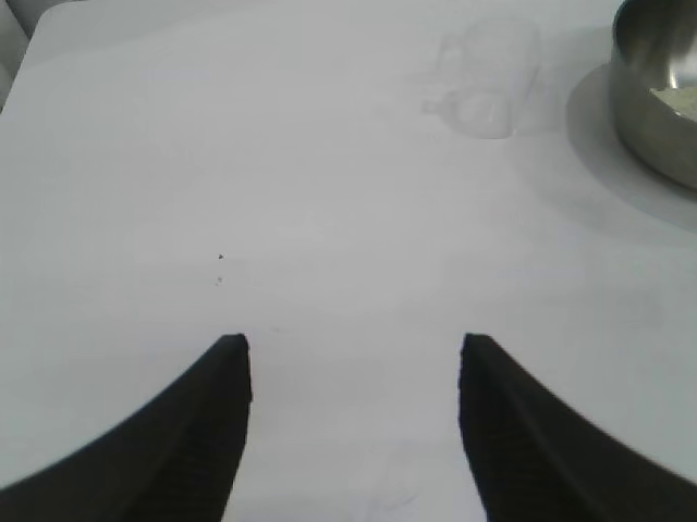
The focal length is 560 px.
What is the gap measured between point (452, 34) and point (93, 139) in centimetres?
34.8

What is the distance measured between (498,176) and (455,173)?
0.03 m

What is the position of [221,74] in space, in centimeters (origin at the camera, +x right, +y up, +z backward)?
(-12.4, 16.0, -52.4)

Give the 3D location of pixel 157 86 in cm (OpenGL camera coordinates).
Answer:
(-18.1, 14.6, -51.6)

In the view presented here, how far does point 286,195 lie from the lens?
443mm

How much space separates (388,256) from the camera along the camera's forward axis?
0.41 m

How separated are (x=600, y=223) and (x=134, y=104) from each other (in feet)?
1.32

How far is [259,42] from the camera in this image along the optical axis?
551 mm

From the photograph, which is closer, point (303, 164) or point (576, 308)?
point (576, 308)

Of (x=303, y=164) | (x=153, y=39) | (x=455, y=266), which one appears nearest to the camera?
(x=455, y=266)

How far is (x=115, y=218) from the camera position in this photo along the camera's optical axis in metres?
0.43

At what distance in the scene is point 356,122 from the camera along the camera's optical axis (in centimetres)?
48.9

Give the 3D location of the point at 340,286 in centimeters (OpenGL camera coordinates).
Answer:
(-1.1, -2.8, -39.5)

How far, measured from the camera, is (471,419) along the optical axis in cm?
11.3

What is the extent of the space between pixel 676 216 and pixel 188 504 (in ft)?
1.46

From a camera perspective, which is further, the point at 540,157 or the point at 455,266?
the point at 540,157

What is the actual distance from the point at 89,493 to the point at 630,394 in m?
0.35

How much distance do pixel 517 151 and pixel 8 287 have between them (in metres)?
0.40

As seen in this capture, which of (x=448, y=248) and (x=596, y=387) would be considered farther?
(x=448, y=248)

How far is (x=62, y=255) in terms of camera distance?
0.41m

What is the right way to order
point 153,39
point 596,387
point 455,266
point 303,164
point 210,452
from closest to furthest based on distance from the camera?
point 210,452 → point 596,387 → point 455,266 → point 303,164 → point 153,39

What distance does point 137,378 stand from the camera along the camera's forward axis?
1.167ft

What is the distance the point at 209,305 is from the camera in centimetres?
38.6
